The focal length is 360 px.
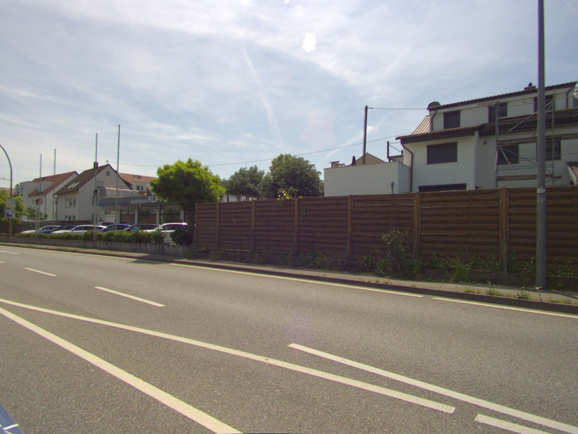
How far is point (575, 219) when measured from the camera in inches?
298

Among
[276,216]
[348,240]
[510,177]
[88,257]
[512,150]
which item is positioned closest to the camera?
[348,240]

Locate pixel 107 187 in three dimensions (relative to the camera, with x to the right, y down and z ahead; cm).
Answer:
(-3066, -488, 5891)

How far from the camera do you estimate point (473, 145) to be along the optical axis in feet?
71.2

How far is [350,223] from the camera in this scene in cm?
1045

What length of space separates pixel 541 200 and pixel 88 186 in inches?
2435

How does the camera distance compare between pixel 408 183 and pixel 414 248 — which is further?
pixel 408 183

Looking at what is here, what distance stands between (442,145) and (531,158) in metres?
4.87

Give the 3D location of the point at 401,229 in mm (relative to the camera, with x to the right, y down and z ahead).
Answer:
(2925, 302, 9580)

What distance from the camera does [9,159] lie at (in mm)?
31826

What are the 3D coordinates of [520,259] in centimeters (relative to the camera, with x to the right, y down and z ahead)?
(494, 89, 804)

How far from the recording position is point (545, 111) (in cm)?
752

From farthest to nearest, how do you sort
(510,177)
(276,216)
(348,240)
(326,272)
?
1. (510,177)
2. (276,216)
3. (348,240)
4. (326,272)

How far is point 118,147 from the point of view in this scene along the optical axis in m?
21.0

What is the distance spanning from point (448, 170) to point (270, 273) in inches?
650

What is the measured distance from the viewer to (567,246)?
7.68 meters

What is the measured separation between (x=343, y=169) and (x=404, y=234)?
587 inches

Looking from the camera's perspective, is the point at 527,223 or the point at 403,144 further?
the point at 403,144

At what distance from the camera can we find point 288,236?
1180 cm

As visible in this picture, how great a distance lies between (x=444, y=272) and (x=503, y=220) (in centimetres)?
168

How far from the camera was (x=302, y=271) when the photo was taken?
1010 centimetres

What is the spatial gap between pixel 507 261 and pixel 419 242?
1890mm

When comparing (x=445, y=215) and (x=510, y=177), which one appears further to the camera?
(x=510, y=177)
